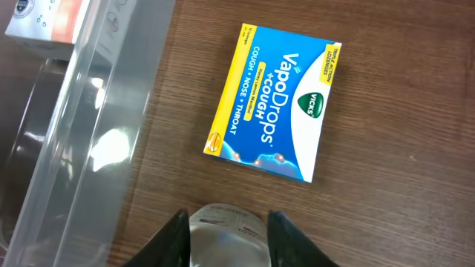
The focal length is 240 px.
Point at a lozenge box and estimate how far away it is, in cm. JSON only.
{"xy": [266, 128], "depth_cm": 17.5}
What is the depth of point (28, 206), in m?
0.108
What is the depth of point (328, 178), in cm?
19.4
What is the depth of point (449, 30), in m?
0.212
